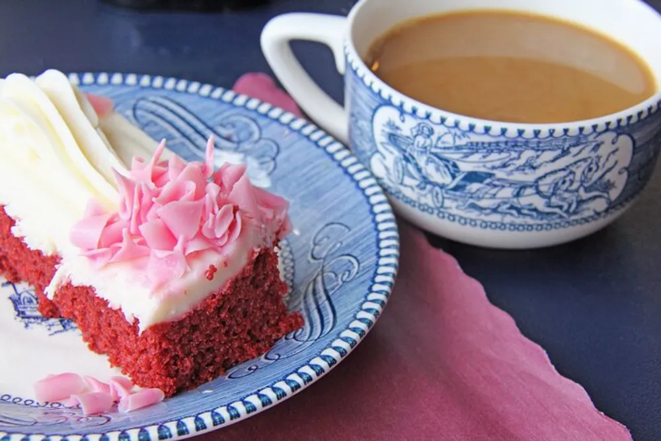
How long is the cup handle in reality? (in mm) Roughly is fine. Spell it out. Forty-two millimetres.
